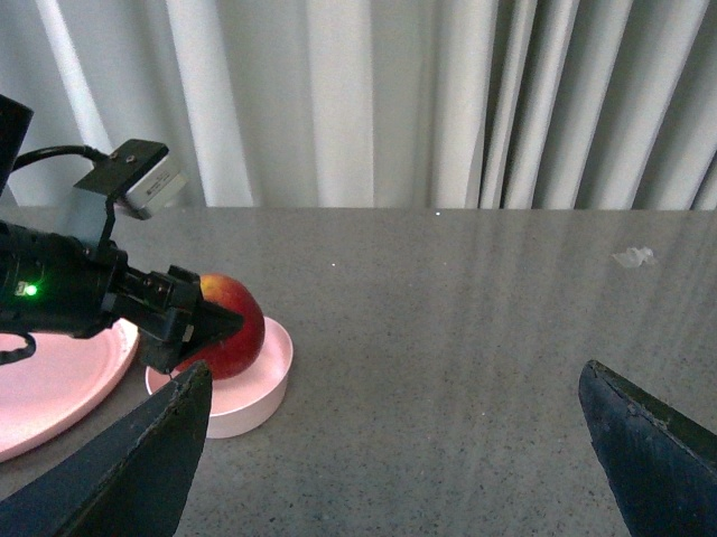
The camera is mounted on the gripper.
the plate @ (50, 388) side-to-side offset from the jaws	Left 0.29 m
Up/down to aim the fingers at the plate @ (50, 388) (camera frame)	Down
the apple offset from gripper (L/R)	Left 0.11 m
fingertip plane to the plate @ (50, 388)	0.22 m
